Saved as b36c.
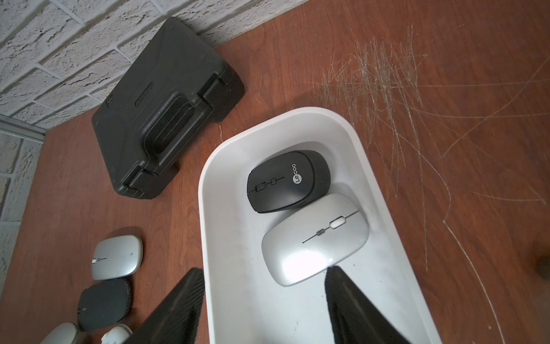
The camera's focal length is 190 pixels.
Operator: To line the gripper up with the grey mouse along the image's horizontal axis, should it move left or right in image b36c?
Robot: left
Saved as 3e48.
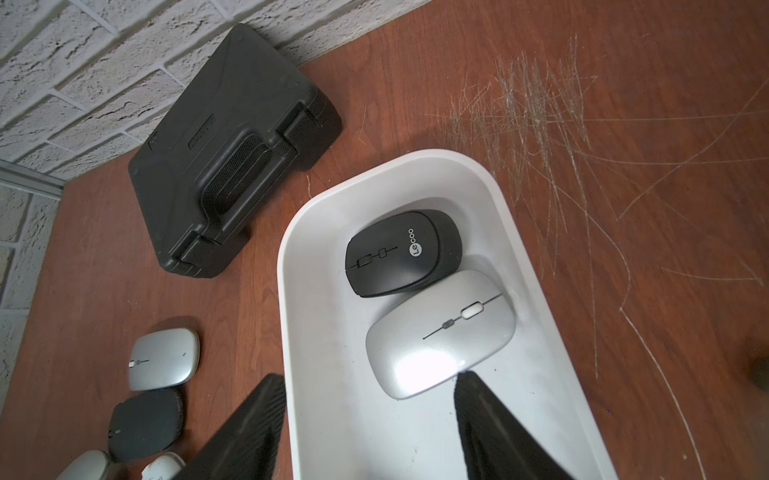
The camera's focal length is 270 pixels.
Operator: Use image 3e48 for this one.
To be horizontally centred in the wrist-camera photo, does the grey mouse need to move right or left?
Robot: right
